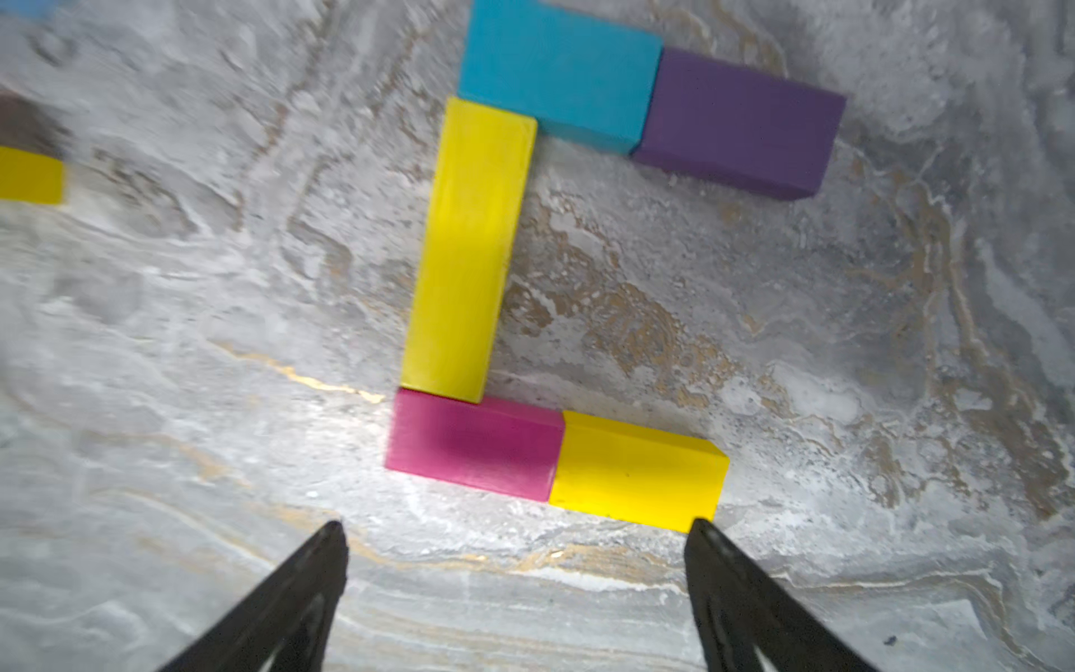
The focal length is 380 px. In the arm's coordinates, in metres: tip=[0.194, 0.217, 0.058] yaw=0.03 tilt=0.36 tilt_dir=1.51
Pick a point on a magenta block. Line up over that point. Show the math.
Magenta block: pixel (471, 446)
Spot straight below the gripper: (521, 470)
Offset right in the picture ~ -0.018 m
Offset up in the picture ~ 0.009 m
Picture right, in the arm's axes = (cos(yaw), sin(yaw)) = (cos(0.03), sin(0.03)) = (1.000, 0.030)
Picture up, in the arm's axes = (-sin(yaw), cos(yaw)) = (-0.030, 1.000)
Move = offset right * picture right + offset up * picture up = -0.018 * (1.000, 0.030) + 0.009 * (-0.030, 1.000) = (-0.018, 0.008) m
New position = tip + move = (0.194, 0.217) + (-0.018, 0.008) = (0.176, 0.225) m
Length of the move = sqrt((-0.018)**2 + 0.008**2) = 0.01970 m
Lined up before moving (within 0.02 m)? 0.01970 < 0.02, so yes
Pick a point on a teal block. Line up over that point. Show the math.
Teal block: pixel (559, 76)
Spot straight below the gripper: (521, 470)
Offset right in the picture ~ 0.011 m
Offset up in the picture ~ 0.123 m
Picture right, in the arm's axes = (cos(yaw), sin(yaw)) = (cos(0.03), sin(0.03)) = (1.000, 0.030)
Picture up, in the arm's axes = (-sin(yaw), cos(yaw)) = (-0.030, 1.000)
Move = offset right * picture right + offset up * picture up = 0.011 * (1.000, 0.030) + 0.123 * (-0.030, 1.000) = (0.007, 0.123) m
New position = tip + move = (0.194, 0.217) + (0.007, 0.123) = (0.201, 0.340) m
Length of the move = sqrt(0.007**2 + 0.123**2) = 0.123 m
Lined up before moving (within 0.02 m)? 0.123 >= 0.02, so no
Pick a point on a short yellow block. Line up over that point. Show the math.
Short yellow block: pixel (637, 471)
Spot straight below the gripper: (521, 470)
Offset right in the picture ~ 0.042 m
Offset up in the picture ~ 0.000 m
Picture right, in the arm's axes = (cos(yaw), sin(yaw)) = (cos(0.03), sin(0.03)) = (1.000, 0.030)
Picture up, in the arm's axes = (-sin(yaw), cos(yaw)) = (-0.030, 1.000)
Move = offset right * picture right + offset up * picture up = 0.042 * (1.000, 0.030) + 0.000 * (-0.030, 1.000) = (0.042, 0.001) m
New position = tip + move = (0.194, 0.217) + (0.042, 0.001) = (0.236, 0.218) m
Length of the move = sqrt(0.042**2 + 0.001**2) = 0.042 m
Lined up before moving (within 0.02 m)? 0.042 >= 0.02, so no
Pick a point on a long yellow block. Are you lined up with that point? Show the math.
Long yellow block: pixel (471, 250)
Spot straight below the gripper: (521, 470)
Offset right in the picture ~ -0.017 m
Offset up in the picture ~ 0.072 m
Picture right, in the arm's axes = (cos(yaw), sin(yaw)) = (cos(0.03), sin(0.03)) = (1.000, 0.030)
Picture up, in the arm's axes = (-sin(yaw), cos(yaw)) = (-0.030, 1.000)
Move = offset right * picture right + offset up * picture up = -0.017 * (1.000, 0.030) + 0.072 * (-0.030, 1.000) = (-0.019, 0.071) m
New position = tip + move = (0.194, 0.217) + (-0.019, 0.071) = (0.175, 0.288) m
Length of the move = sqrt((-0.019)**2 + 0.071**2) = 0.073 m
Lined up (within 0.02 m)? 0.073 >= 0.02, so no
